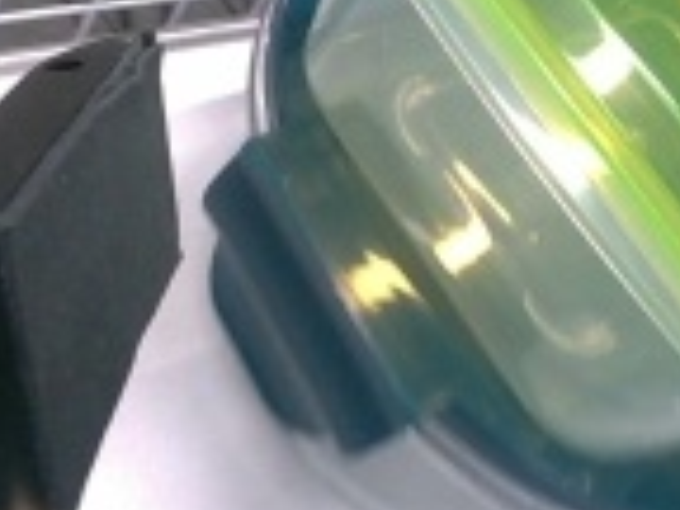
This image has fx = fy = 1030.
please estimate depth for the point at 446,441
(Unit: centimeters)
Roughly 15.5 centimeters.
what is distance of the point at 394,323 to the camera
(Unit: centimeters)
Roughly 15.9 centimeters.
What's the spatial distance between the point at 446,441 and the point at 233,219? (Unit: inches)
Roughly 1.9 inches.
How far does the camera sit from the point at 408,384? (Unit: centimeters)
Roughly 15.4 centimeters.
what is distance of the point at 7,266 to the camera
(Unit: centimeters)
Roughly 7.6 centimeters.
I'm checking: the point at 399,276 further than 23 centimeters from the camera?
No.
